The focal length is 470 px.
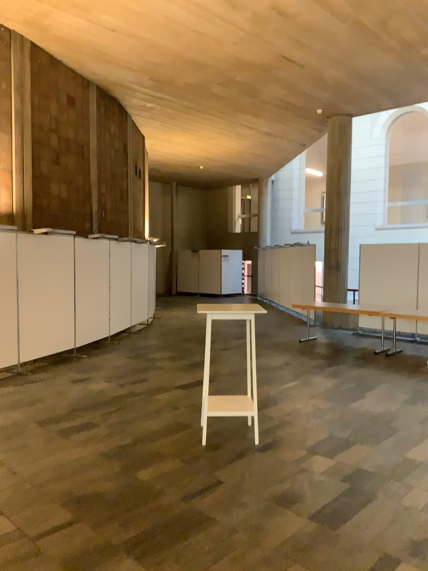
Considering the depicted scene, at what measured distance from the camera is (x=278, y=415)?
15.8 ft

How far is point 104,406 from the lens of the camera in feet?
16.4

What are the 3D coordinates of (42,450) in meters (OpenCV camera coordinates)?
(-1.42, 1.42, 3.94)

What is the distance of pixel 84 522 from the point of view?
290 centimetres

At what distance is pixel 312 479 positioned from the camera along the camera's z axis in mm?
3494

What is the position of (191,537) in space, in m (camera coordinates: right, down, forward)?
(-0.12, 1.49, 2.75)

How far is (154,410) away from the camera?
16.0 feet

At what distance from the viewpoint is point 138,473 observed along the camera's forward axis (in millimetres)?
3566

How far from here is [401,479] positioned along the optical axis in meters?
3.50

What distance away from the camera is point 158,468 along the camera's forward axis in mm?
3645

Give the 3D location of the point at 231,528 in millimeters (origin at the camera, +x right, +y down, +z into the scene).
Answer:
(112, 1495, 2848)

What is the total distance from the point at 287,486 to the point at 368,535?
698mm

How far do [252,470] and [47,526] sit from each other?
4.98 ft

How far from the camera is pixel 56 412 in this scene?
480cm
